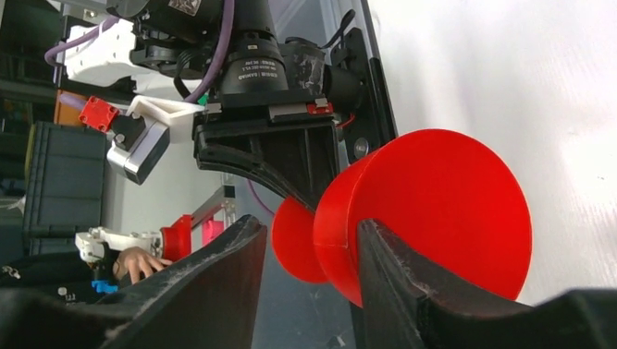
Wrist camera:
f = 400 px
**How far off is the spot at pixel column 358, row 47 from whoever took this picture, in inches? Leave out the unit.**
22.5

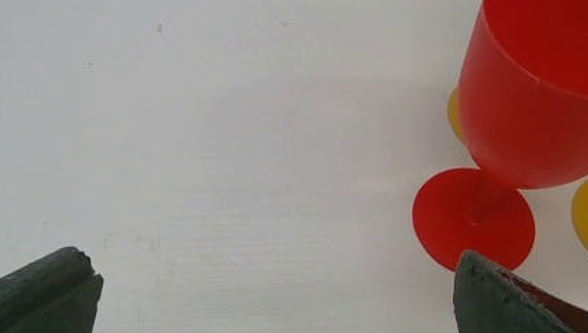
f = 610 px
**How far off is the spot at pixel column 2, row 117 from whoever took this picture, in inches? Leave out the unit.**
15.5

